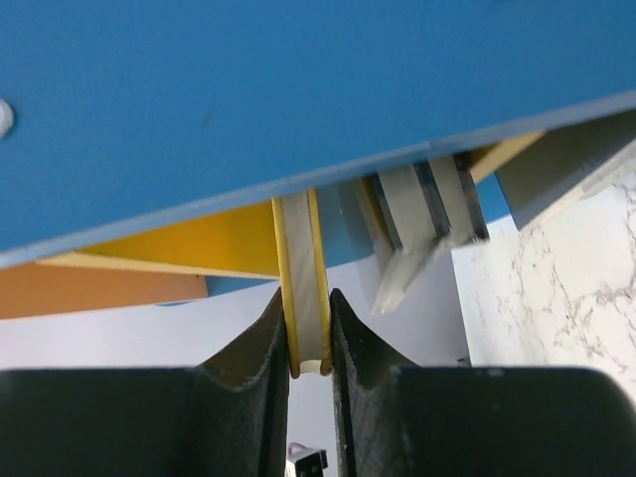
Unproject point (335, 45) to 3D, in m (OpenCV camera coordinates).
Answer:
(0.005, -0.048, 0.096)

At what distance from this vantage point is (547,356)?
0.408m

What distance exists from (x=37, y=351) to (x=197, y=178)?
0.880 meters

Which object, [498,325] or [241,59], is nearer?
[241,59]

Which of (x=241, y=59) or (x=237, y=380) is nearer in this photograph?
(x=237, y=380)

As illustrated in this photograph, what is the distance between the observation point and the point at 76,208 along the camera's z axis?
96 millimetres

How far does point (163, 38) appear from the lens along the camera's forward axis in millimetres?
99

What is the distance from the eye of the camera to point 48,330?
75.3cm

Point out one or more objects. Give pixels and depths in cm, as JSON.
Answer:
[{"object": "yellow book", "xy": [301, 253], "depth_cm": 11.4}]

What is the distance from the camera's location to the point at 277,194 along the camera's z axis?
0.331ft

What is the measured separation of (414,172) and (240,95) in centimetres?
5.1

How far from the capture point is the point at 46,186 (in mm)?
97

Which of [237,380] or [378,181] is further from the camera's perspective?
[378,181]

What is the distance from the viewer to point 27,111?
0.099 meters

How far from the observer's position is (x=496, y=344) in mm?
549

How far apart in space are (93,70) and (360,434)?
10.5cm

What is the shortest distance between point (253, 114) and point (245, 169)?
0.014 meters

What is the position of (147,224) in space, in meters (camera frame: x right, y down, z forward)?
(-0.043, -0.004, 0.100)
